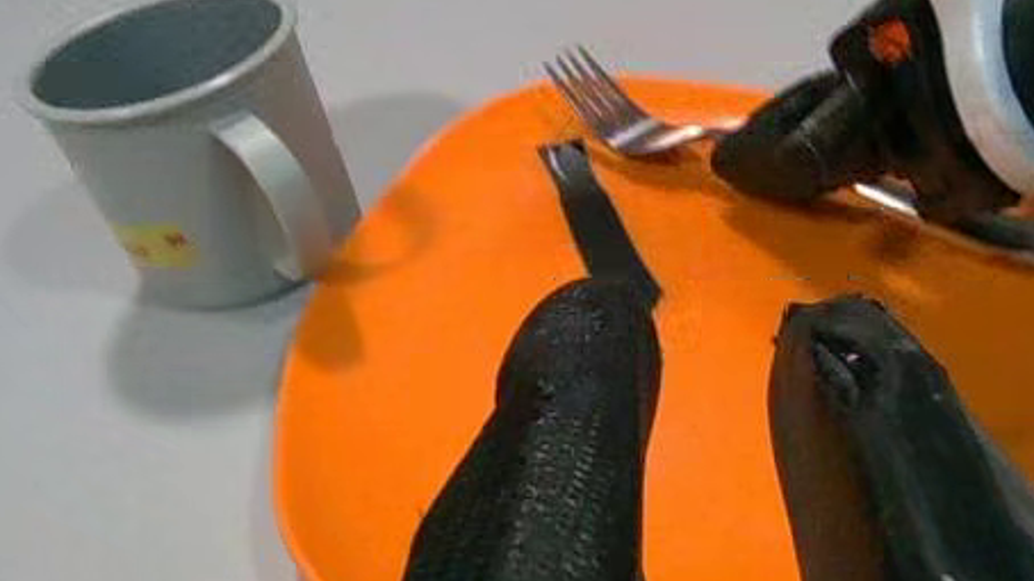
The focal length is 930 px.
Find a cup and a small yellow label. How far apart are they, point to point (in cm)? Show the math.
Cup: at (181, 108), depth ≈ 24.9 cm
Small yellow label: at (156, 244), depth ≈ 28.0 cm
Difference in the image plane ≈ 4.3 cm
Depth difference = 28.0 - 24.9 = 3.1 cm
Total distance = √(difference in the image plane² + depth difference²) = √(4.3² + 3.1²) = 5.3 cm
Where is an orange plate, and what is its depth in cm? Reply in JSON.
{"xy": [408, 324], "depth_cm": 27.5}
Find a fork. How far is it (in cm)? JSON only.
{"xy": [620, 124], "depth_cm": 32.7}
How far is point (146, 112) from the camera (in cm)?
24.7
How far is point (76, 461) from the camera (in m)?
0.257
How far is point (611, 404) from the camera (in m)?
0.073
